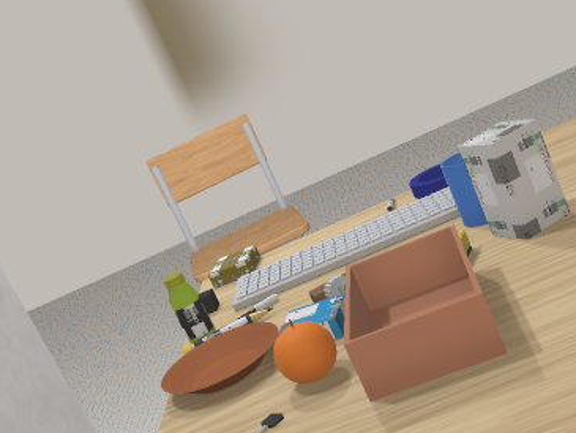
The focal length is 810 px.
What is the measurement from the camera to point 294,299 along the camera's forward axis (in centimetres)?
119.8

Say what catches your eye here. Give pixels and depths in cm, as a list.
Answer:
- bin [409,294]: 100.9 cm
- bottle [188,307]: 116.6 cm
- plate [221,361]: 107.7 cm
- keyboard [344,248]: 126.8 cm

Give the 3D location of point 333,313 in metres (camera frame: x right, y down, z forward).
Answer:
(0.056, 0.119, 0.995)

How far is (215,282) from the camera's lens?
143.6 centimetres

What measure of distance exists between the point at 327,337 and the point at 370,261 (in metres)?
0.15

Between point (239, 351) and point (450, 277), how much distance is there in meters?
0.30

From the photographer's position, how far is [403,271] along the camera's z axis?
3.284 feet

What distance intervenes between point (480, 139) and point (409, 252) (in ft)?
0.57

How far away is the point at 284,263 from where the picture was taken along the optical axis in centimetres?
133.6

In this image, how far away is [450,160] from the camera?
1.19 metres

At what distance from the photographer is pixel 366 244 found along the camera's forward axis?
1246 millimetres

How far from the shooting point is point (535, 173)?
40.28 inches

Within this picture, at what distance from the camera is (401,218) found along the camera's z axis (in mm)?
1294

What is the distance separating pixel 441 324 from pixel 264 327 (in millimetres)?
351

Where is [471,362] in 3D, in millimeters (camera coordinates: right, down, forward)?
(177, 141, 784)
